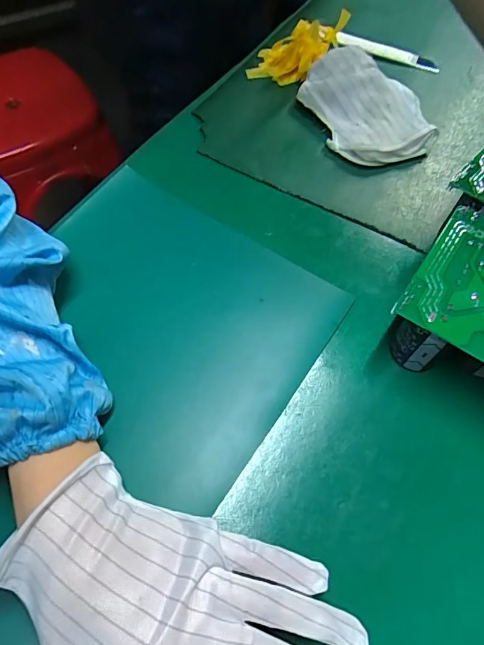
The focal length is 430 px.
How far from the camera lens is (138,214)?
0.362 m

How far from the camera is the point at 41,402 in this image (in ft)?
0.727

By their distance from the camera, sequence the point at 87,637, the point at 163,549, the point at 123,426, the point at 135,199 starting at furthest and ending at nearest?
the point at 135,199, the point at 123,426, the point at 163,549, the point at 87,637

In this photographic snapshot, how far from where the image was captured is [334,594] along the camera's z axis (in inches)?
9.55

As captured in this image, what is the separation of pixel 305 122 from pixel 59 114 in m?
0.618

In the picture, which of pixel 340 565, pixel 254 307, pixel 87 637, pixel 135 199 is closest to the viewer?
pixel 87 637

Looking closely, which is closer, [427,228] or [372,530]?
[372,530]

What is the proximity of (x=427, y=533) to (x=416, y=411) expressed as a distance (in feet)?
0.251

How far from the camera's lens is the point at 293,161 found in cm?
40.3

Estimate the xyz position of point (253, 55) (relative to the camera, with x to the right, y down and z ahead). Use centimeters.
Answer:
(1.3, -29.6, 47.7)

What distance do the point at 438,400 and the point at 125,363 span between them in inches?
8.71

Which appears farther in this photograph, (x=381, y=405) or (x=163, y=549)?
(x=381, y=405)

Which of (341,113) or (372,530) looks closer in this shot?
(372,530)

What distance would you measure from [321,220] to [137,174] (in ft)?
0.547

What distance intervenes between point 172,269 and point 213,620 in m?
0.231

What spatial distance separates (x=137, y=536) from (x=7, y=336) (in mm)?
134

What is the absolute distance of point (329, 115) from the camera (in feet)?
1.352

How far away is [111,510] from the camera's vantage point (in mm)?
230

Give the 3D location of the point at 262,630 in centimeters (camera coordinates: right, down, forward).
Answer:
(1.0, 15.7, 22.0)

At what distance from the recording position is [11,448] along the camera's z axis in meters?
0.222

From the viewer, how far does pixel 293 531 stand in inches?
10.18

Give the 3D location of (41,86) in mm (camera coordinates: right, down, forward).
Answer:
(-388, -458, 836)

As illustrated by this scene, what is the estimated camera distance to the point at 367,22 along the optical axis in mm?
500
